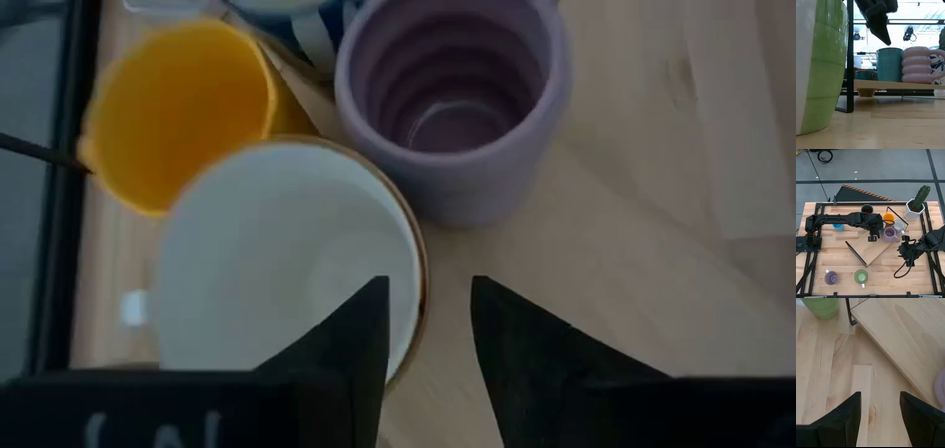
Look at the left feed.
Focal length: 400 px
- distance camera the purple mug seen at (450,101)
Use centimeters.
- 22.7 cm
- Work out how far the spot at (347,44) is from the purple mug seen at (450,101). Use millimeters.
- 94 mm
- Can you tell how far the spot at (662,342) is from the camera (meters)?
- 0.202 m
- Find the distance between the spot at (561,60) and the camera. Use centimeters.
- 13.9 cm
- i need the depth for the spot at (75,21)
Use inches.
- 13.9 in
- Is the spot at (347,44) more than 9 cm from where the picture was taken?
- yes
